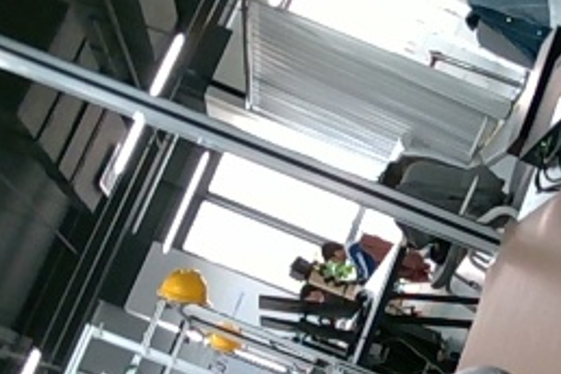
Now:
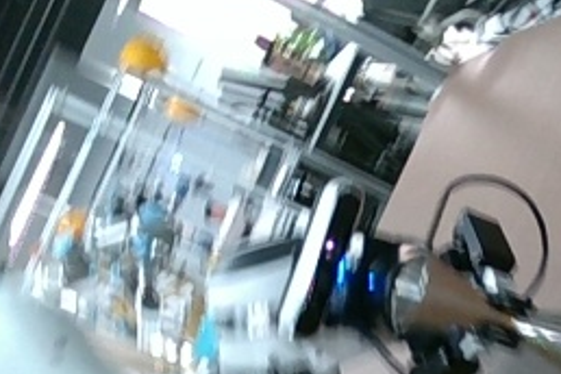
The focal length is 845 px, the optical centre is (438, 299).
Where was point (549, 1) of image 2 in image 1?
out of view
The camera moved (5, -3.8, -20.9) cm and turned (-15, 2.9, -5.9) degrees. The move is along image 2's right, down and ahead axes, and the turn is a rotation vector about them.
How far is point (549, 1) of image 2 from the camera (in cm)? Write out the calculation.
Match in image 1: out of view, so can't triangulate
Estimated depth: about 115.4 cm
